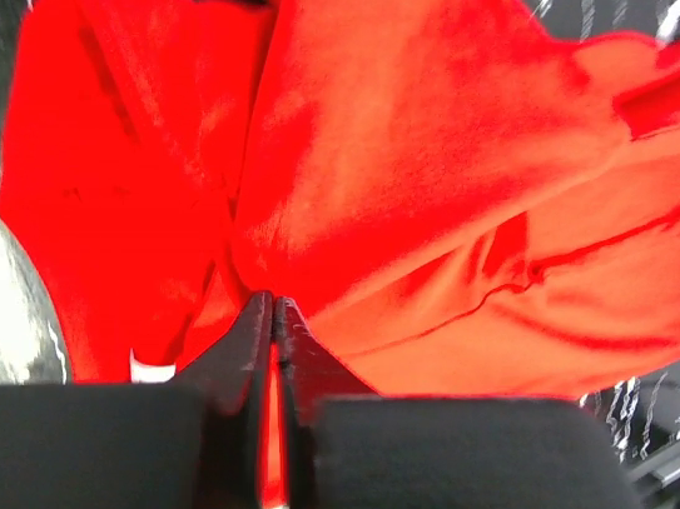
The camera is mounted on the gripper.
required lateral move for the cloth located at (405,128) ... Right.
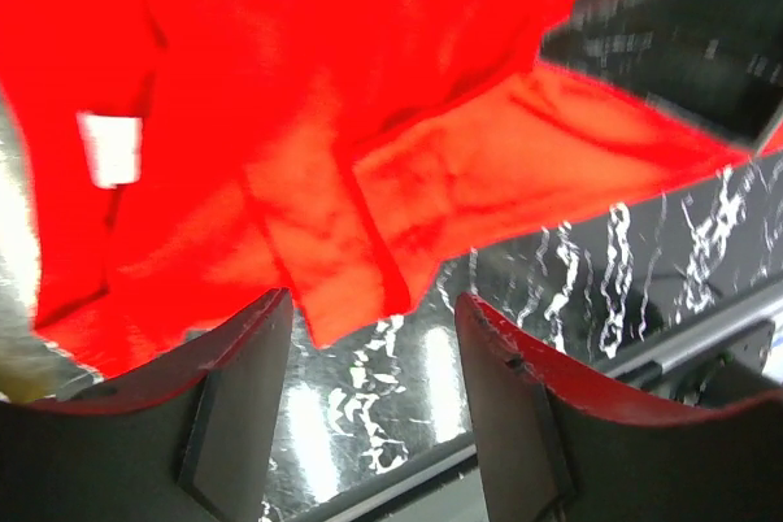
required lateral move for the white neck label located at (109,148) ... Left.
